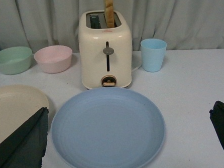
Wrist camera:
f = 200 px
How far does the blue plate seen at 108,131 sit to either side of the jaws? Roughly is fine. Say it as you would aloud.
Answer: Three millimetres to the left
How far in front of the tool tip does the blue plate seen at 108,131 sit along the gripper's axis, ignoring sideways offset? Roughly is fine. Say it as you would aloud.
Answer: Two hundred nine millimetres
